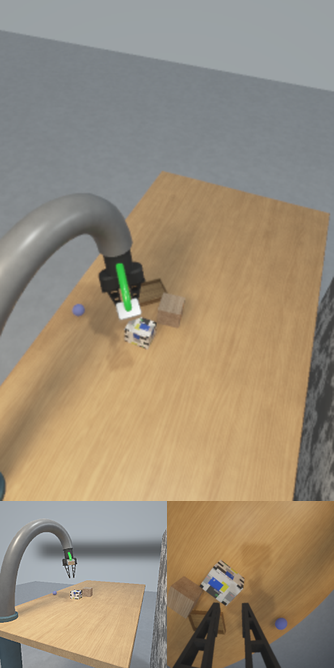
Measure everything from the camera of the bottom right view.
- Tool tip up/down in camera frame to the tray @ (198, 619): Down
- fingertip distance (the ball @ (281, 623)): 19.6 centimetres
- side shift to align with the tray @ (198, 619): Left 9.9 centimetres
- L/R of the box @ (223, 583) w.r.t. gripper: Left
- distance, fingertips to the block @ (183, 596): 14.1 centimetres
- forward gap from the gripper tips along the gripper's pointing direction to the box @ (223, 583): 8.8 centimetres
